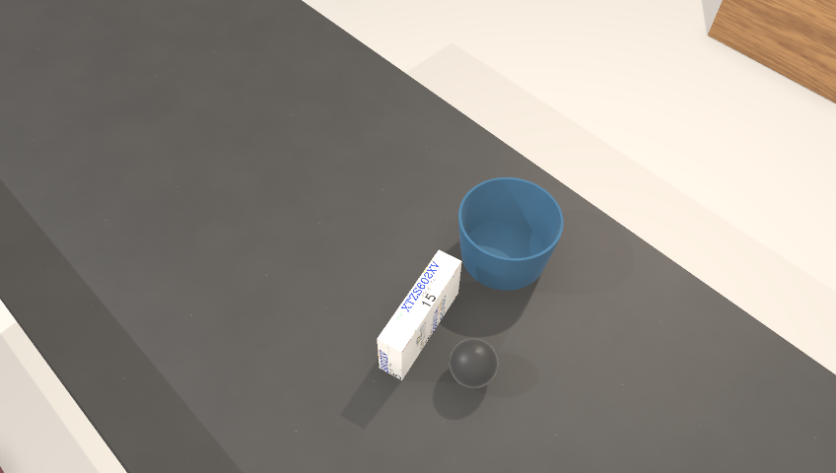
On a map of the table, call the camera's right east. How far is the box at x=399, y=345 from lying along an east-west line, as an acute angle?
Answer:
60 deg.
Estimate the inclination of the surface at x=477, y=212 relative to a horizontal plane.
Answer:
83 deg.
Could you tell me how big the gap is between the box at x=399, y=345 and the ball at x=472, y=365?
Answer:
2.9 cm.
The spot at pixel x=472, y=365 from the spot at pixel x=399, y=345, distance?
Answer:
6.5 cm.
